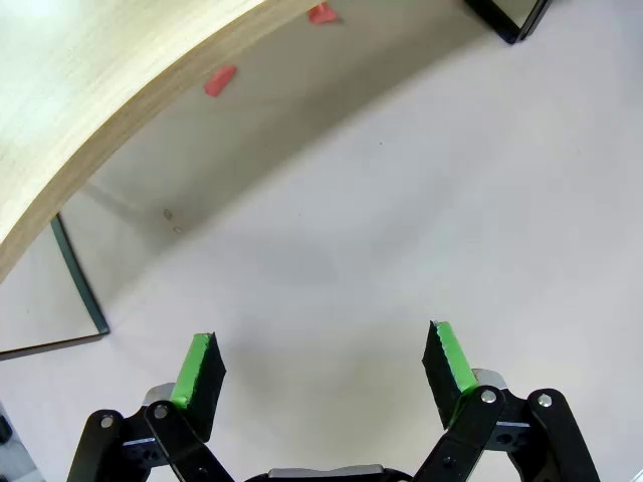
From where this photo was taken, how far away is the point at (206,86)? Reply in plain English.
The range from the camera to the point at (206,86) is 25.5 centimetres.
So how far away from us is the point at (474,405) in this picture? Reply in plain English.
From the look of it, the point at (474,405) is 8.9 centimetres from the camera.
Judging from the image, how far is the point at (32,364) from the point at (147,303)? Reply in plain English.
Straight-line distance, the point at (32,364) to the point at (147,303): 16.9 centimetres.
The point at (32,364) is how far from the camera? Reply in plain English.
The range from the camera to the point at (32,364) is 26.1 centimetres.
What's the straight distance from the point at (85,342) over to the point at (206,86)? Reply in plain English.
The estimated distance from the point at (206,86) to the point at (85,342) is 23.2 centimetres.
i need the depth for the point at (147,303)
Reply in plain English.
Along the camera's viewing axis, the point at (147,303) is 24.9 centimetres out.
Need depth of the point at (85,342) from the camera. Reply in plain English.
In this image, the depth of the point at (85,342) is roughly 25.3 centimetres.
